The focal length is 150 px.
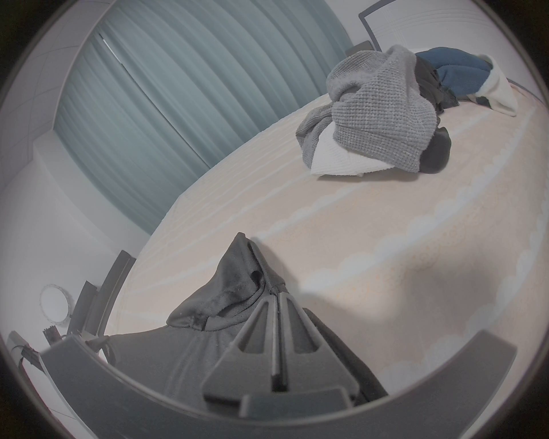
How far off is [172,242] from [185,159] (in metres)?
1.232

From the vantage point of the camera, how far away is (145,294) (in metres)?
0.287

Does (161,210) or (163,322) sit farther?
(161,210)

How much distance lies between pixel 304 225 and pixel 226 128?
1322 mm

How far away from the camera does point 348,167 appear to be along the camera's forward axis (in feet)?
0.454

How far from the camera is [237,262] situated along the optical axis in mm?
144

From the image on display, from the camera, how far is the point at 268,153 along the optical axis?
404 millimetres

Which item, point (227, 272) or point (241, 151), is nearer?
point (227, 272)

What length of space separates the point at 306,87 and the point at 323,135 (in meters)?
1.247

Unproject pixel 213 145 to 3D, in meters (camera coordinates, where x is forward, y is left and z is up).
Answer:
(1.204, 0.552, 0.669)

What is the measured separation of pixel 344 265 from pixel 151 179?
6.514 feet

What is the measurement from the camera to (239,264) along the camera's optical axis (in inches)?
5.61

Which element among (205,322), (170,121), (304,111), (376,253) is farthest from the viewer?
(170,121)

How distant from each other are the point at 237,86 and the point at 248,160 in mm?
962

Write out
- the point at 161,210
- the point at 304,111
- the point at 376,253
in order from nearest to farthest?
the point at 376,253 < the point at 304,111 < the point at 161,210

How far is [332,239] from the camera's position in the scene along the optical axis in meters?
0.124

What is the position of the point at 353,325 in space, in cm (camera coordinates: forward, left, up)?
(7.4, -5.0, -6.6)

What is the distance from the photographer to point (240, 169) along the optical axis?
46.5cm

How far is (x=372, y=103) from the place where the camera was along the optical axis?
0.087 meters

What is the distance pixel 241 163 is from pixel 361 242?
0.508 meters

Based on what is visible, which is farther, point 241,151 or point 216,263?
point 241,151

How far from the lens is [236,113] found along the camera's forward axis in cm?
104.5

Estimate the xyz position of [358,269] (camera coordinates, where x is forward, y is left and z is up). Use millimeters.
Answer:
(95, -61, -36)
